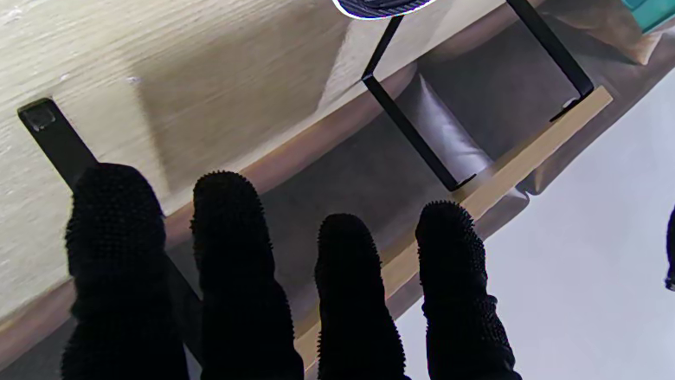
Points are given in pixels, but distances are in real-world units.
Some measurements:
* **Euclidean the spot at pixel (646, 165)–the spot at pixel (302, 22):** 52 cm.
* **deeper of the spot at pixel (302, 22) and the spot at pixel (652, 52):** The spot at pixel (652, 52).
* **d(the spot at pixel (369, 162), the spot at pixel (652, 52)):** 47 cm.
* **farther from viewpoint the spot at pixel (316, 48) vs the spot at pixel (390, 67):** The spot at pixel (390, 67).
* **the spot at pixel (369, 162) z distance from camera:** 53 cm.
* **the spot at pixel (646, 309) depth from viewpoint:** 53 cm.
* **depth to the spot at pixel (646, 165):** 60 cm.
